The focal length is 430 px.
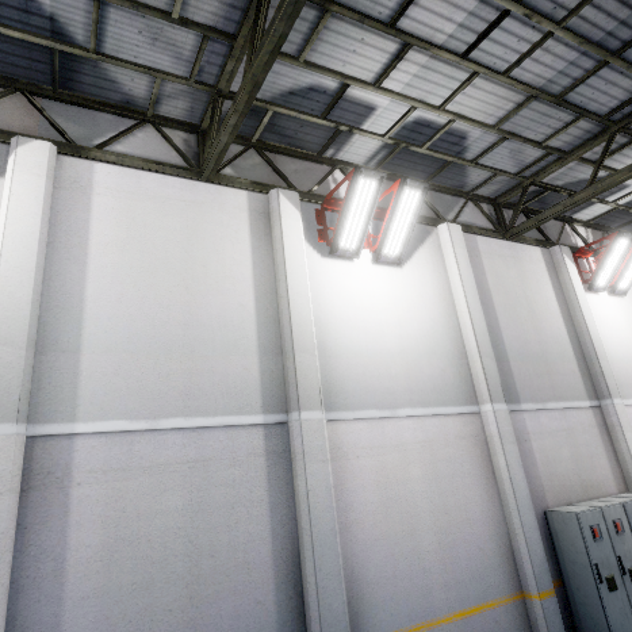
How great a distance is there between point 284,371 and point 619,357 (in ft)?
31.1

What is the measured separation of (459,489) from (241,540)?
4005 mm

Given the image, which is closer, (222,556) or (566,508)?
(222,556)

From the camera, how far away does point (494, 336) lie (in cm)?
961

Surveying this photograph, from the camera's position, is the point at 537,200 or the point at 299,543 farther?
the point at 537,200

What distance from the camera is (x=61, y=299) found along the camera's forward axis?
543 centimetres

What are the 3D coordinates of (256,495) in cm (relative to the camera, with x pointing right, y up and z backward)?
(-85, -246, -600)

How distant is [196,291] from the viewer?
6.45 m

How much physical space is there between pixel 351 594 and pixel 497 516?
10.6 ft

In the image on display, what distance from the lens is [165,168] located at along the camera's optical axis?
6.81 metres

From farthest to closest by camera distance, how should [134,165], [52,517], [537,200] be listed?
[537,200] → [134,165] → [52,517]

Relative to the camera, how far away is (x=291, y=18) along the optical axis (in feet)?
15.0

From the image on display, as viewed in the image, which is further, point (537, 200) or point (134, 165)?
point (537, 200)

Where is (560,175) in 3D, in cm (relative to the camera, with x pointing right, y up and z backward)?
(569, 334, -1068)

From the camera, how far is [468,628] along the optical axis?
279 inches

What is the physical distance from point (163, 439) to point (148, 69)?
5.34 meters

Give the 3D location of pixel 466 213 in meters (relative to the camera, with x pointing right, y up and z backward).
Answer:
(3.52, 2.48, -10.63)

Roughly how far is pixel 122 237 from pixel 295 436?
12.7 feet

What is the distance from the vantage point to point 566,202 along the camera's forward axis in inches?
386

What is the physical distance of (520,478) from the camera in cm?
831

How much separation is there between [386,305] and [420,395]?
1741 millimetres

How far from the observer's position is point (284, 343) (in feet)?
22.3

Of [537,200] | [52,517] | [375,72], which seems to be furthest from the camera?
[537,200]
